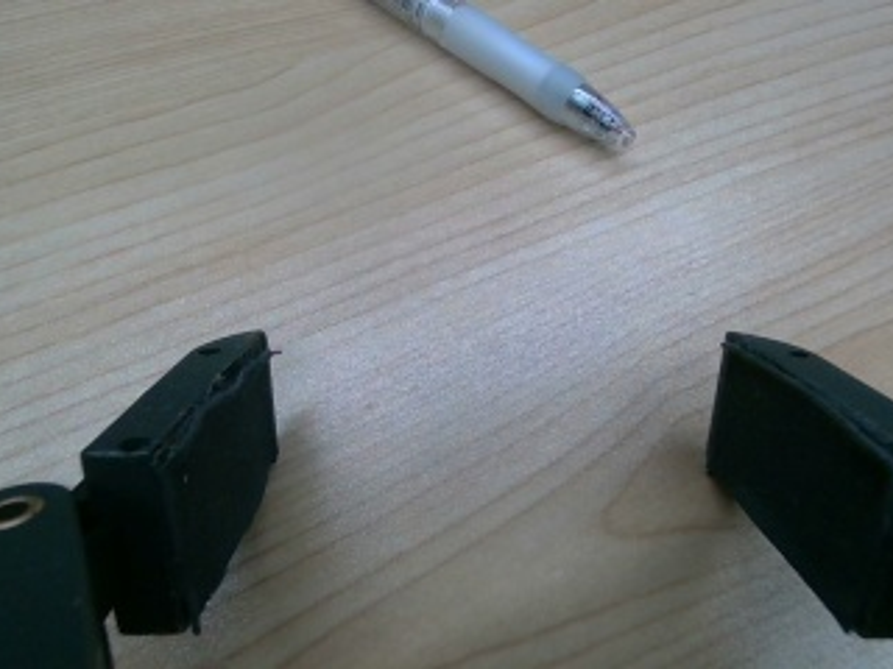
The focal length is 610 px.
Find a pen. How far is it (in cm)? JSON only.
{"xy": [570, 96], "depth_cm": 13.4}
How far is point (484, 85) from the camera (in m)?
0.150
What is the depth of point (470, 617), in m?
0.093
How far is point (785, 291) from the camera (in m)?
0.120
